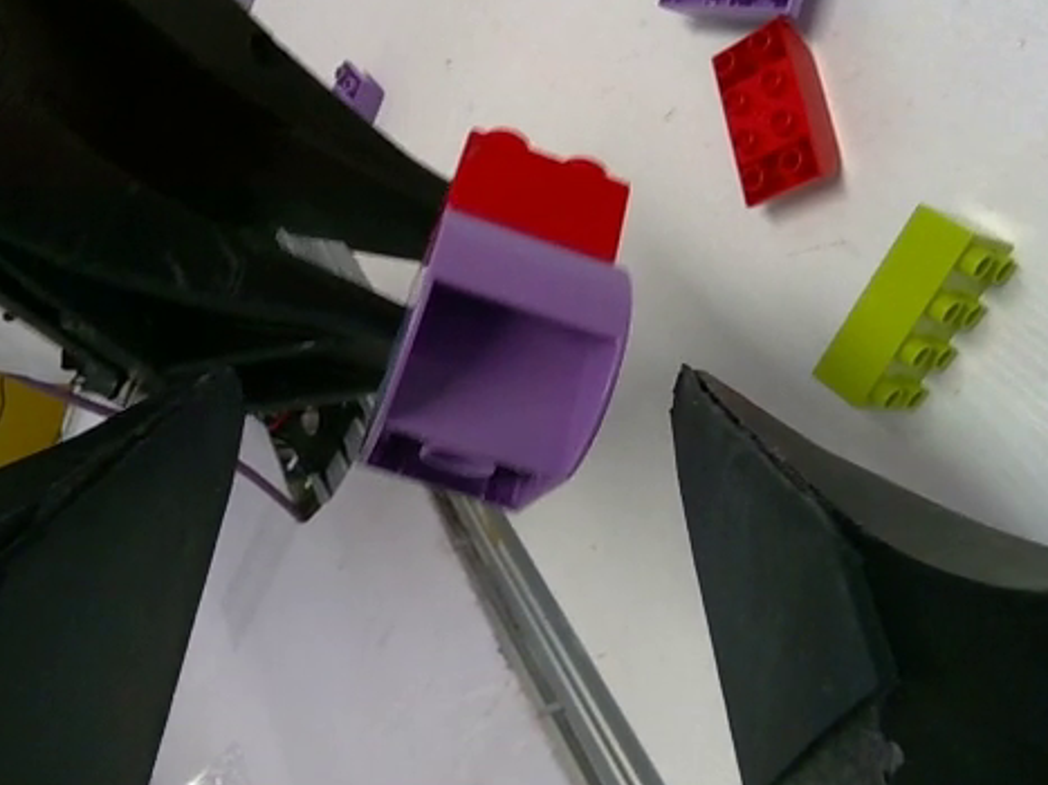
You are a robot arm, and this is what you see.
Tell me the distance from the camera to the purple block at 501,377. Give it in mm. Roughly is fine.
around 137 millimeters

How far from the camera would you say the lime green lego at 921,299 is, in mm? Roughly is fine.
around 259 millimeters

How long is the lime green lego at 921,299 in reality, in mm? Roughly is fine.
around 60 millimeters

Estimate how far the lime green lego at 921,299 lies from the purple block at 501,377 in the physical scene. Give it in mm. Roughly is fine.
around 175 millimeters

